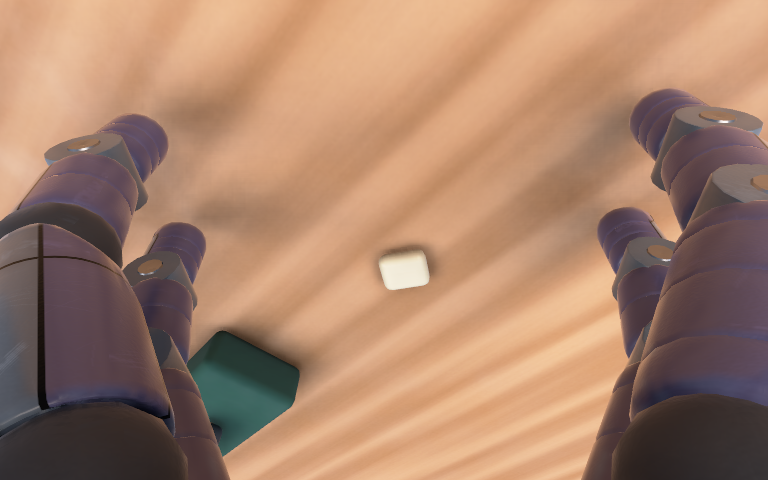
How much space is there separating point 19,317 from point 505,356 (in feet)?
0.725

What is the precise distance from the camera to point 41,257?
0.067 meters

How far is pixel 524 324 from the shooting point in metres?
0.218

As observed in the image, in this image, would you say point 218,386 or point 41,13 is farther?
point 218,386

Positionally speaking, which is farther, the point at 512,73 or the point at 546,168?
the point at 546,168

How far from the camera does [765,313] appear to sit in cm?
5.0

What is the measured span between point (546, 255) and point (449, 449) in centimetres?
18.0

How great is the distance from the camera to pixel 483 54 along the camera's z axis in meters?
0.140

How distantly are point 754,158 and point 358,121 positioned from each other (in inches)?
4.50

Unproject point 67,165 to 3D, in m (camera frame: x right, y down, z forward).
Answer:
(-0.078, -0.018, 0.101)

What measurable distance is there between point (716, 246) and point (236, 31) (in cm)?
14.3

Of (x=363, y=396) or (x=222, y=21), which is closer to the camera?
(x=222, y=21)

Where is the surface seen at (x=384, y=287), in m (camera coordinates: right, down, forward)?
(0.000, 0.024, 0.203)

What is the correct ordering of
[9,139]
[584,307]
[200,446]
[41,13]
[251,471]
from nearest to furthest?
[200,446] < [41,13] < [9,139] < [584,307] < [251,471]

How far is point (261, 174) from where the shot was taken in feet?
0.550

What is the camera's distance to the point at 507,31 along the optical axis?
13.6 centimetres

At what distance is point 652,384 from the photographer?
0.051 m

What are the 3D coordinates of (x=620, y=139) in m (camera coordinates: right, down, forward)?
(0.091, -0.038, 0.157)

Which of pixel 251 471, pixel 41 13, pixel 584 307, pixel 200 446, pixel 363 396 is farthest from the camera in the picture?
pixel 251 471

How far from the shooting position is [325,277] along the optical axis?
200 mm

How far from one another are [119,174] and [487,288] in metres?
0.159

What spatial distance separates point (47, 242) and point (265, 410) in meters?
0.177

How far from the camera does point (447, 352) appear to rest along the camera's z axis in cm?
23.2
